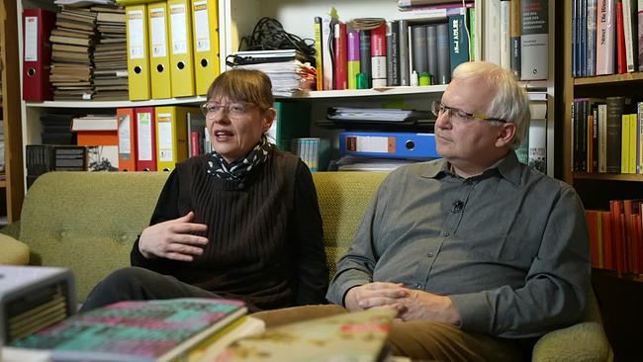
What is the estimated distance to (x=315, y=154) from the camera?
2.37 metres

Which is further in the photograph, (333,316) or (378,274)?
(378,274)

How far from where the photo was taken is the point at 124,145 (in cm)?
260

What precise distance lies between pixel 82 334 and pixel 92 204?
153 cm

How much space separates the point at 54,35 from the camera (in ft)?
8.80

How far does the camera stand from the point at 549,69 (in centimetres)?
205

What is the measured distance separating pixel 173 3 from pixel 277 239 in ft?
4.00

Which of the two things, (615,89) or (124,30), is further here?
(124,30)

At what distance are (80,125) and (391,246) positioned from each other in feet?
5.53

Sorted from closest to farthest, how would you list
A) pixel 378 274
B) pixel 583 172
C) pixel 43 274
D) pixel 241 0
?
pixel 43 274, pixel 378 274, pixel 583 172, pixel 241 0

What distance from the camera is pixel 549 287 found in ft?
4.63

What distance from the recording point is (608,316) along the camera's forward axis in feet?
7.43

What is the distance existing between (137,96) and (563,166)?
1.67 meters

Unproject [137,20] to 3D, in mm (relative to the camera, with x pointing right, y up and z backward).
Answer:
(-750, 654, -2545)

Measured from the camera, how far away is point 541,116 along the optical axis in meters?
2.03

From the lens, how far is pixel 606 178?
2.02 m

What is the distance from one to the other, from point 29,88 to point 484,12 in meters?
1.89

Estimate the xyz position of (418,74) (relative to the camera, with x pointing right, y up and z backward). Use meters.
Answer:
(0.35, 0.38, -2.25)

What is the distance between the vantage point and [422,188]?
1.69 meters

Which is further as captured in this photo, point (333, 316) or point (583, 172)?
point (583, 172)

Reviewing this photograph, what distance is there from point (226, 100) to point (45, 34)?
131cm

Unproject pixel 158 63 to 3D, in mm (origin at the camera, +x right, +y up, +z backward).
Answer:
(-658, 474, -2531)

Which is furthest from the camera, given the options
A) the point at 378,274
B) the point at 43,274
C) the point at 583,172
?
the point at 583,172
